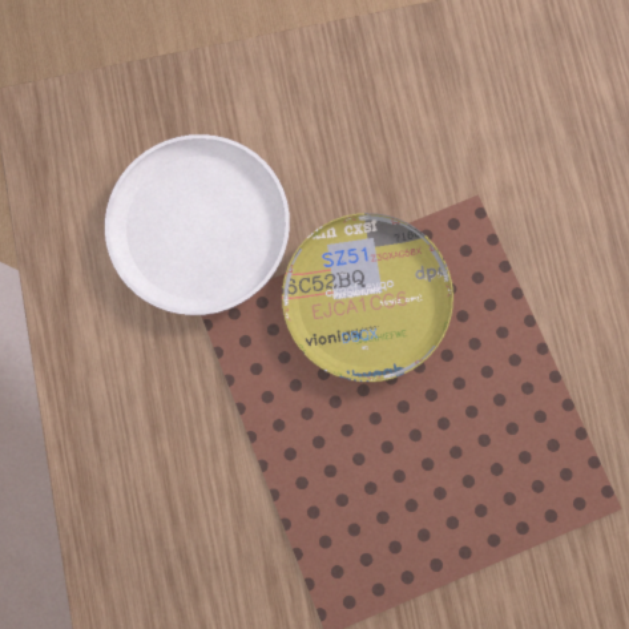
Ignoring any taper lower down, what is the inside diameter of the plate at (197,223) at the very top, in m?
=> 0.143 meters
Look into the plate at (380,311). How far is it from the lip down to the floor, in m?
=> 0.011 meters
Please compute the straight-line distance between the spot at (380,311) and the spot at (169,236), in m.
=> 0.184 meters
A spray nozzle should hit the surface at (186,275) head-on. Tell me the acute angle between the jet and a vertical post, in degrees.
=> 0°
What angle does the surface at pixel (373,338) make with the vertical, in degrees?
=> 90°
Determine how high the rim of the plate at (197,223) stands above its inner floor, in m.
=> 0.011 meters
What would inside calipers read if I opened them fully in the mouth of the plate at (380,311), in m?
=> 0.133 meters
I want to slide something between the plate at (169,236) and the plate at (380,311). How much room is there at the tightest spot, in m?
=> 0.007 meters
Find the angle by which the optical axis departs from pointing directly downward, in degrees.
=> 9°
